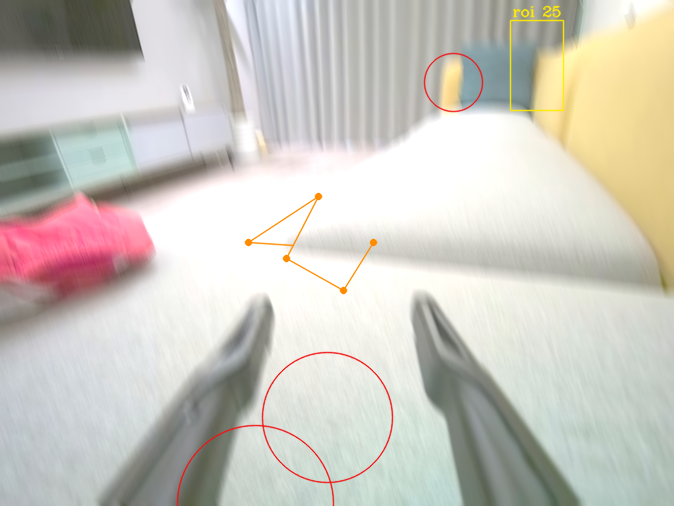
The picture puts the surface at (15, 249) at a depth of 0.30 metres.
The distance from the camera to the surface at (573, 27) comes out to 2.81 metres.
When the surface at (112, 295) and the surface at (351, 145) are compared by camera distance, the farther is the surface at (351, 145).
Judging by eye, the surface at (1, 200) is 1.77 metres from the camera.
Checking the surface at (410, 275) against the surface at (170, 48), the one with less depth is the surface at (410, 275).
